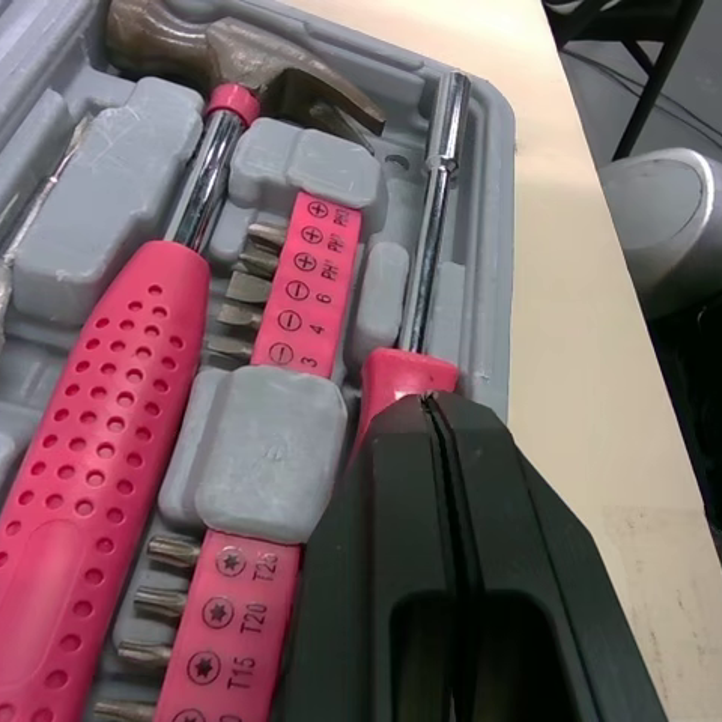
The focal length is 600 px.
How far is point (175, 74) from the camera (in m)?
0.151
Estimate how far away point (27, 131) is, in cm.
12.4
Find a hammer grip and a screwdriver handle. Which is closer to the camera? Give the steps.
Hammer grip: at (69, 510), depth ≈ 8.8 cm
Screwdriver handle: at (388, 376), depth ≈ 11.0 cm
Comparison: 8.8 < 11.0
Closer to the camera: hammer grip
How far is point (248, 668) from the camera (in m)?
0.086
